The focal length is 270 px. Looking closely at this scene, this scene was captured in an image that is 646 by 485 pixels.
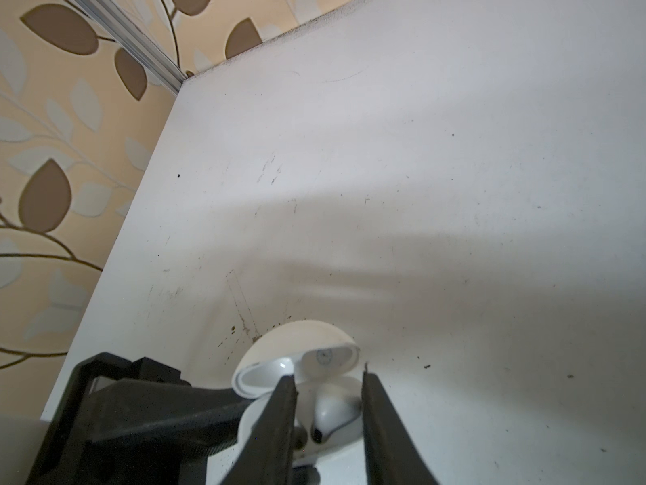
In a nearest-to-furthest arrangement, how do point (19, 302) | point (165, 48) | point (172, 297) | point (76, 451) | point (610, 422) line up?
point (76, 451) → point (610, 422) → point (172, 297) → point (19, 302) → point (165, 48)

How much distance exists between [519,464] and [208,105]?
0.568m

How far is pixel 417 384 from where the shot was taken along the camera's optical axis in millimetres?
186

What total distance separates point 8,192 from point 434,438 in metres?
0.610

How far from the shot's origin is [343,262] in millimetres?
244

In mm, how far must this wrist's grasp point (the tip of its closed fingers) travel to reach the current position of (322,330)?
19

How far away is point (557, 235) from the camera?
176mm

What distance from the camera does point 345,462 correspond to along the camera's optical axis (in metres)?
0.191

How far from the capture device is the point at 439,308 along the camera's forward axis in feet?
0.640

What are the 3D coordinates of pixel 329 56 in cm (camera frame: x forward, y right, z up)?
(36.4, 0.9, 23.8)

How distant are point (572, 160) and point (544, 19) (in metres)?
0.143

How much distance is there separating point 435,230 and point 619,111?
14.4cm

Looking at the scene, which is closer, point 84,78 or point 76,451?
point 76,451

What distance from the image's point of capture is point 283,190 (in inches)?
12.34

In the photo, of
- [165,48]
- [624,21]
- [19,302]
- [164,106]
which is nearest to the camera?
[624,21]

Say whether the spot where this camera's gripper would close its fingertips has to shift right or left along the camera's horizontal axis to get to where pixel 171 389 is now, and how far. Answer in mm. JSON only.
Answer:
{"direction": "left", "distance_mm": 63}

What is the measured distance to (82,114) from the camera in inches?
18.81

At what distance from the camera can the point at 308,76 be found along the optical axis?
37.0 cm

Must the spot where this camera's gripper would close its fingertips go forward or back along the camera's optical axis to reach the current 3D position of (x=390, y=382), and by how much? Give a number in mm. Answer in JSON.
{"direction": "forward", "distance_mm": 99}

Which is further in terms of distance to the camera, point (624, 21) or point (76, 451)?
point (624, 21)

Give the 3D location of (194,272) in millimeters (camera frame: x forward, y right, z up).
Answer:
(337, -156, -34)

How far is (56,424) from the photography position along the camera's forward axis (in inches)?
4.60

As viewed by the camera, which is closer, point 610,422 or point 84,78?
point 610,422

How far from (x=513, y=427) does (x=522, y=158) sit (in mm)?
171

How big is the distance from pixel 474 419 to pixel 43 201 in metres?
0.622

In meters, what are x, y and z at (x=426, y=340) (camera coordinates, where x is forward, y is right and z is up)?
(0.192, 0.074, -0.065)

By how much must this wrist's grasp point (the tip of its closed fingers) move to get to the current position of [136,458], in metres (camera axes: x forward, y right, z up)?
(0.024, -0.080, -0.038)
